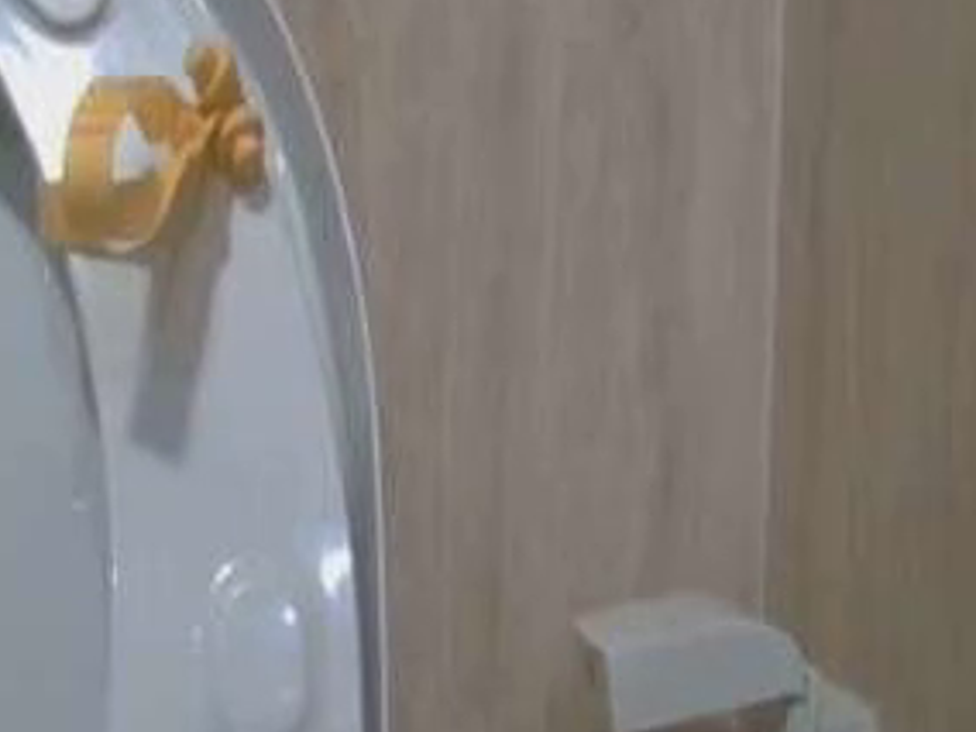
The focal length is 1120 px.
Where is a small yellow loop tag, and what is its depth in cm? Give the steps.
Pixel: (94, 211)
Opposite edges: (45, 189), (259, 115)
Size in pixels = √((259 − 45)² + (189 − 115)²) = 226 px
Real size ≈ 7.1 cm
Depth = focal length × real size ÷ size in pixels = 1120 × 7.1 ÷ 226 = 35.2 cm
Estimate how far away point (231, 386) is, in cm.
37.4
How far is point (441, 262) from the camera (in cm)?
69.0
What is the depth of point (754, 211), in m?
0.724
